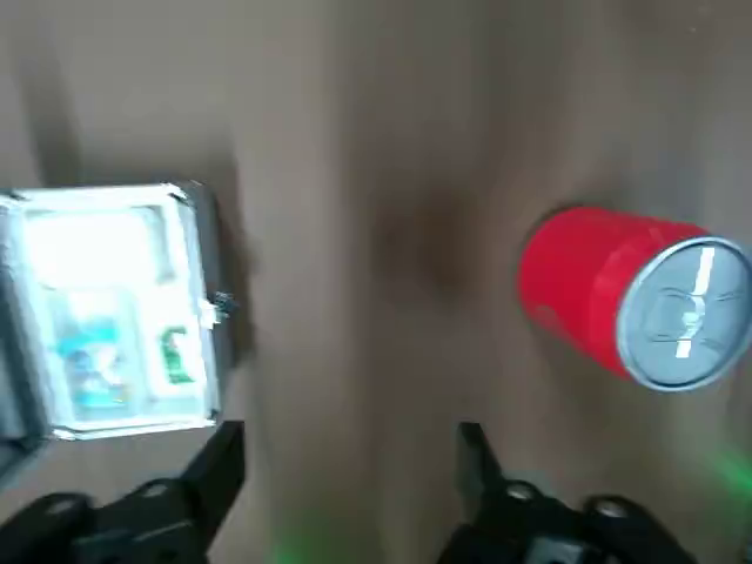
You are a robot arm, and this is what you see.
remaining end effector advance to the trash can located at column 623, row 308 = 29.9 centimetres
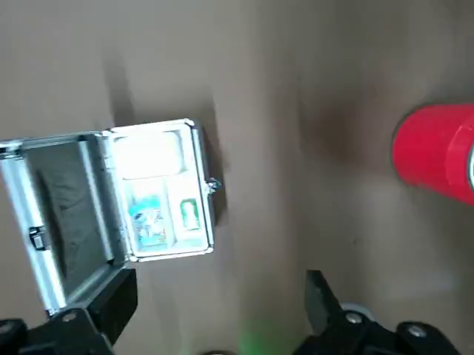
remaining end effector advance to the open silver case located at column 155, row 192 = 38.2 centimetres
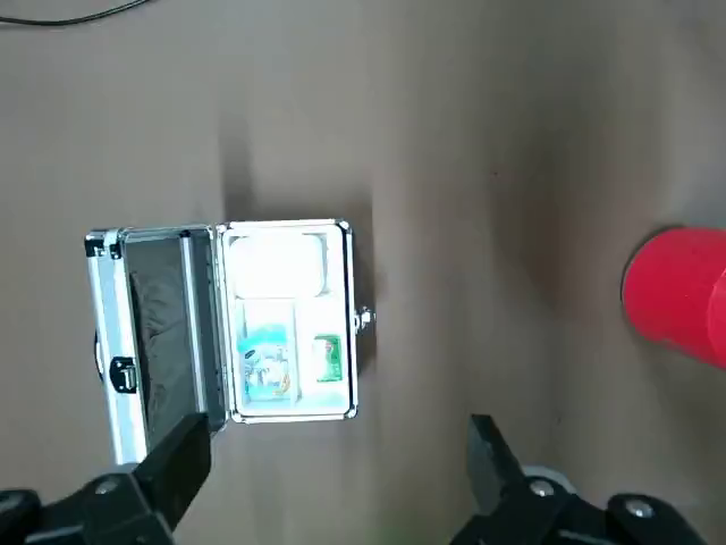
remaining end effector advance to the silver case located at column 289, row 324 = 40.1 centimetres
